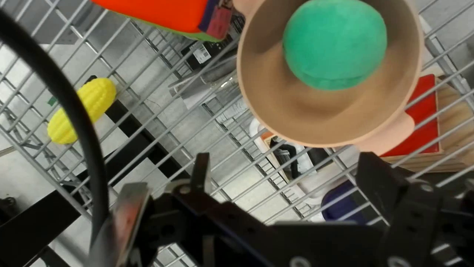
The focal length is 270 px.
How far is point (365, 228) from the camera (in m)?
0.095
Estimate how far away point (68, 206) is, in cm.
57.2
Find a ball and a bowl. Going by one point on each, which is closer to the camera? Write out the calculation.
Ball: at (334, 45), depth ≈ 16.8 cm
Bowl: at (314, 124), depth ≈ 22.8 cm
Depths: 16.8 < 22.8
Closer: ball
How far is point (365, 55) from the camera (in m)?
0.167
